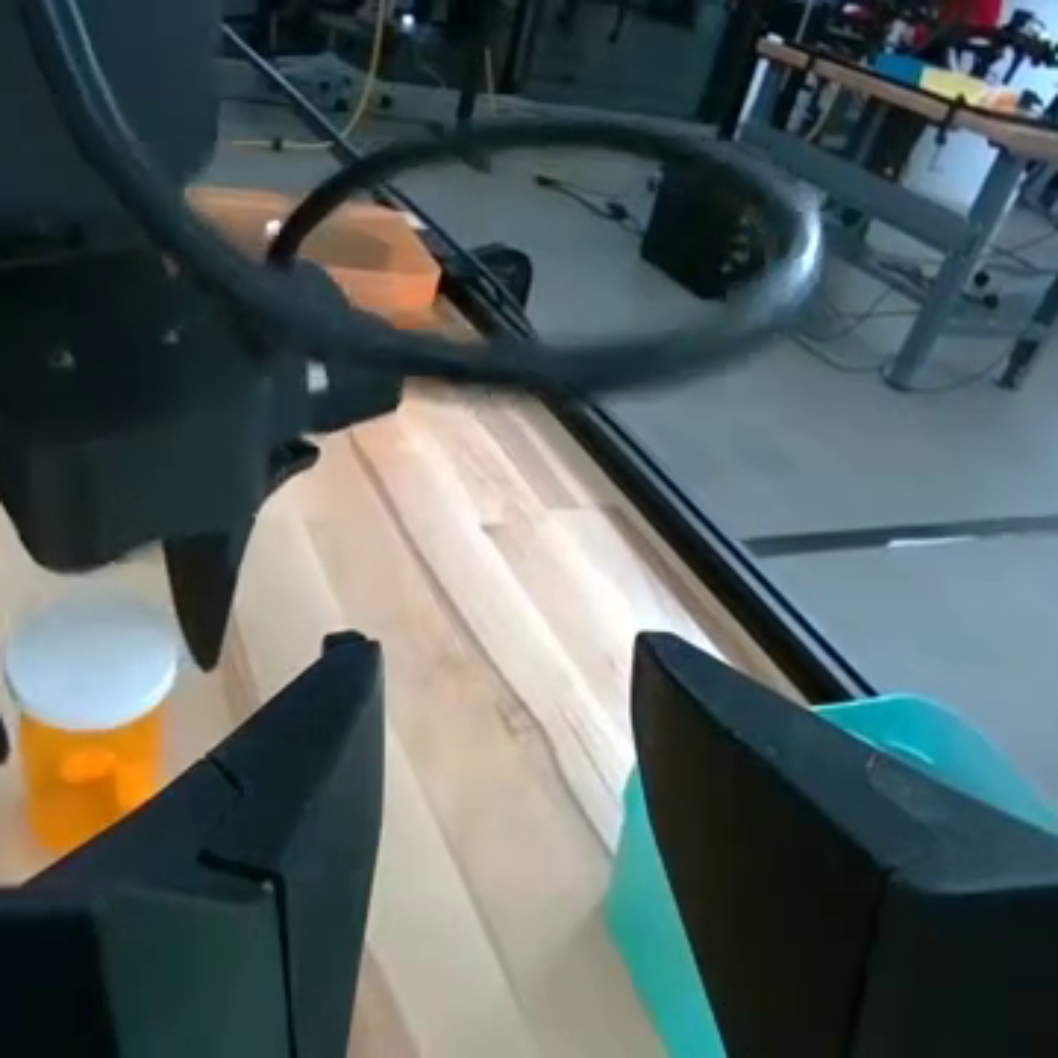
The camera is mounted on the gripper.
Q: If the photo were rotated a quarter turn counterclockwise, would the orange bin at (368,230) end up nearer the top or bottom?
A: bottom
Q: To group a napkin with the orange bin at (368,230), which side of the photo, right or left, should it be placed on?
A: left
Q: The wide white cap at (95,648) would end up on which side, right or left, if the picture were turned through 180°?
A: right
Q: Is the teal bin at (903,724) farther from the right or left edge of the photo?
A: left
